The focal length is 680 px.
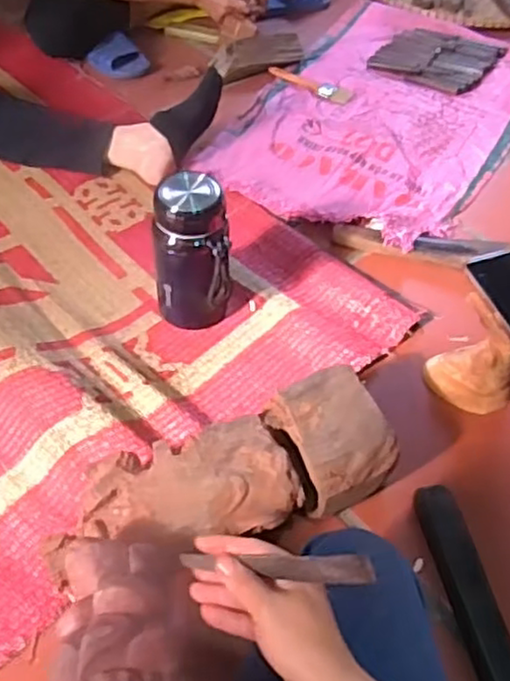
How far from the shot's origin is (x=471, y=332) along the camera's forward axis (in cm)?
95.1

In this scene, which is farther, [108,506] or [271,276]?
[271,276]

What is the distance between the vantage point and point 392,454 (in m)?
0.740

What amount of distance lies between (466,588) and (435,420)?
230 mm

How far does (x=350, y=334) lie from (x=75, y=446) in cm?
38.7

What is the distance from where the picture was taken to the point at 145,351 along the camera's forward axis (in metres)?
0.914

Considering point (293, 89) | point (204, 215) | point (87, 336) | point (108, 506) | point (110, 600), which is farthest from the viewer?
point (293, 89)

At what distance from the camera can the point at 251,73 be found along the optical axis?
132.0cm

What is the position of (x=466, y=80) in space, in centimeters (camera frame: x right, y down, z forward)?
(42.6, -52.3, 132.1)

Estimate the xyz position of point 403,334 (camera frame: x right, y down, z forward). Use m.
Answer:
(0.206, -0.009, 0.938)

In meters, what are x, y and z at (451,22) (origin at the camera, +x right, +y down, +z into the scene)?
(0.445, -0.719, 1.477)

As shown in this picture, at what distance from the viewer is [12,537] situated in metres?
0.757

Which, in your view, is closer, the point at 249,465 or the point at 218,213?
the point at 249,465

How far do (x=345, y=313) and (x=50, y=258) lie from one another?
17.50 inches

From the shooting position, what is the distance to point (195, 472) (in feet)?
2.351

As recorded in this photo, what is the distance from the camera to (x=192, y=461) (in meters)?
0.727

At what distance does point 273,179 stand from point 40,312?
0.453m

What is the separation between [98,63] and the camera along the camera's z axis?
4.351 feet

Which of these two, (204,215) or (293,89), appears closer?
(204,215)

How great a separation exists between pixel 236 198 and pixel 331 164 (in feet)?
0.610

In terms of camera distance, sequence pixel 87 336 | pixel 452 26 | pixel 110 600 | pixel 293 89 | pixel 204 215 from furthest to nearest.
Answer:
pixel 452 26 > pixel 293 89 > pixel 87 336 > pixel 204 215 > pixel 110 600

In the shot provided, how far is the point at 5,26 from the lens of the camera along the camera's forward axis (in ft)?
4.577

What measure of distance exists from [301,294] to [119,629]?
543 mm
